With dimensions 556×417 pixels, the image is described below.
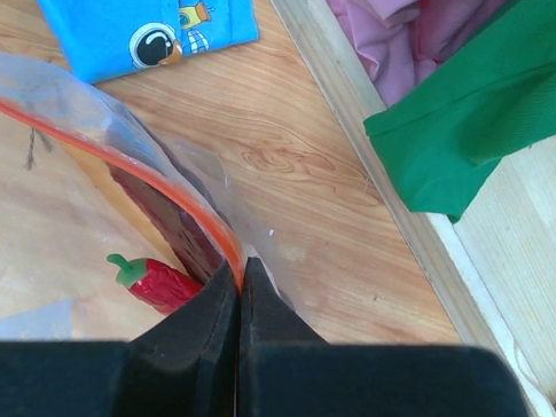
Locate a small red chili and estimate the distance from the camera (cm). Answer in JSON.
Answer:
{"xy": [157, 280], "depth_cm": 33.9}

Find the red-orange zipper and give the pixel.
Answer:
(146,173)

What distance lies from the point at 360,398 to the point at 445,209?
0.35m

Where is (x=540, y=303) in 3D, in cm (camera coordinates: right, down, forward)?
(25.6, 9.2, 44.0)

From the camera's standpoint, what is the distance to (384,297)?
1.320ft

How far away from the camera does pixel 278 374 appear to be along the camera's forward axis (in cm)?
3.2

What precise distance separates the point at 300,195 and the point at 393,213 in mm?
87

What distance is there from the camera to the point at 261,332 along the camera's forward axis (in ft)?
0.28

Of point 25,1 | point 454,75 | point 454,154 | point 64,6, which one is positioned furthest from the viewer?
point 25,1

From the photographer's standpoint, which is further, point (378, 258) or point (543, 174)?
point (543, 174)

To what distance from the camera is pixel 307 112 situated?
0.39 m

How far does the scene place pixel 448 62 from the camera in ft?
0.72

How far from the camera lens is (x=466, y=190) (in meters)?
0.39

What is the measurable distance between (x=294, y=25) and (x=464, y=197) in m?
0.21

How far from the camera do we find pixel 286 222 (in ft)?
1.25

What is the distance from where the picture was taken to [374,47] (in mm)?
352

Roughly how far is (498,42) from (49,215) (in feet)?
1.02

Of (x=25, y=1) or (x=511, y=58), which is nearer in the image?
(x=511, y=58)

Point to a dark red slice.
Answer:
(174, 225)

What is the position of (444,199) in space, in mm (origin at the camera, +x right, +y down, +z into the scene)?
(130, -7, 354)
